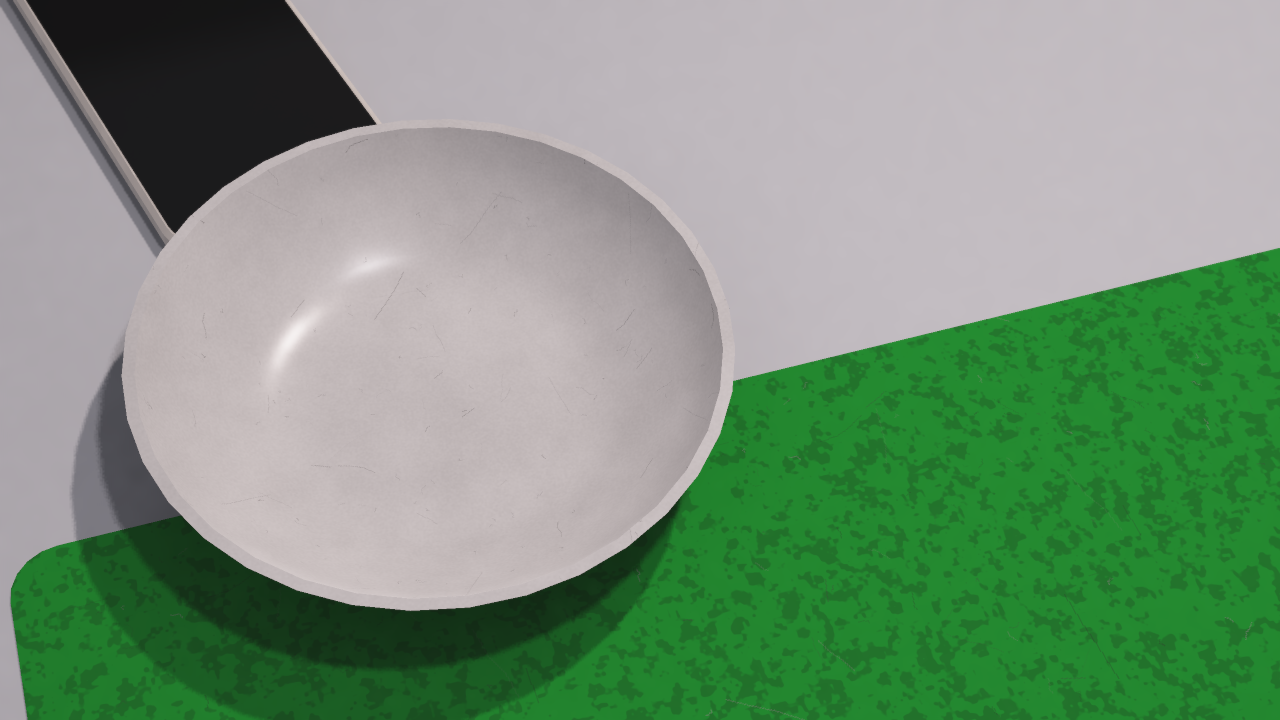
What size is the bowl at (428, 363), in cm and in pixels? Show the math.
Actual size ≈ 14.7 cm
Endpoints: (122, 381), (734, 347)
Size in pixels = sqrt((734 - 122)^2 + (381 - 347)^2) = 613 px
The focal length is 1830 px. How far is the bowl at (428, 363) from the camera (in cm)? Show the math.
Depth = focal length * actual size / size in pixels = 1830 * 14.7 / 613 = 43.9 cm
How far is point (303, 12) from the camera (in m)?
0.557
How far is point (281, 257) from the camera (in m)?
0.481
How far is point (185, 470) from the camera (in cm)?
43.1
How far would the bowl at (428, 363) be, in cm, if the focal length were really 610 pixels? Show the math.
Depth = focal length * actual size / size in pixels = 610 * 14.7 / 613 = 14.6 cm
